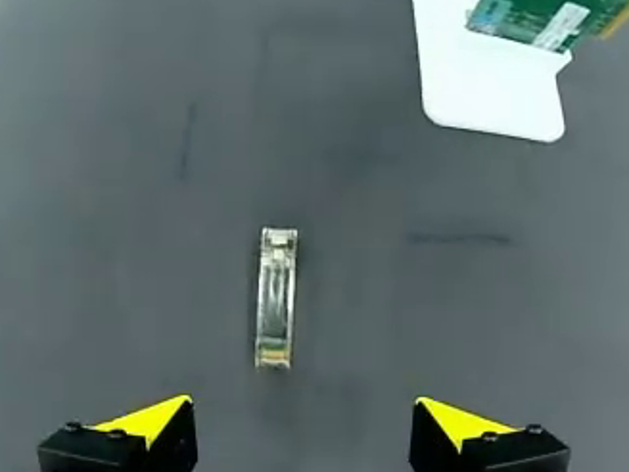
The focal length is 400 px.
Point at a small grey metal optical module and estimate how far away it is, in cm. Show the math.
Position in the image: (277, 296)
Edges: (272, 368), (279, 230)
Apparent size = √((279 - 272)² + (368 - 230)²) = 138 px
Actual size ≈ 5.7 cm
Distance = focal length × actual size / apparent size = 400 × 5.7 / 138 = 16.5 cm
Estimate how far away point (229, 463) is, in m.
0.158
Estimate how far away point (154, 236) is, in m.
0.170
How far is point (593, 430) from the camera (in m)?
0.163
